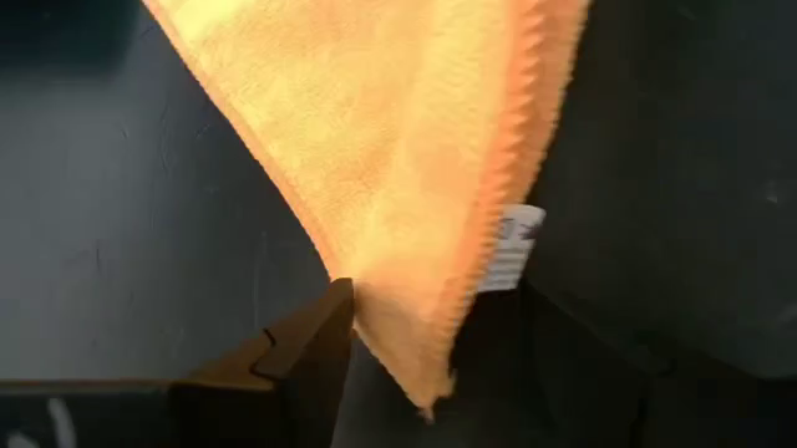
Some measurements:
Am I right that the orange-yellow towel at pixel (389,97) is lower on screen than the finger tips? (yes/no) No.
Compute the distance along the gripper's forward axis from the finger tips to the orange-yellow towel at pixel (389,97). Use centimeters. ~2.8 cm.
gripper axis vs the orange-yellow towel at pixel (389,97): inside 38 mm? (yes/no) No.
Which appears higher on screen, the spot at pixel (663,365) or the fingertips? The fingertips.
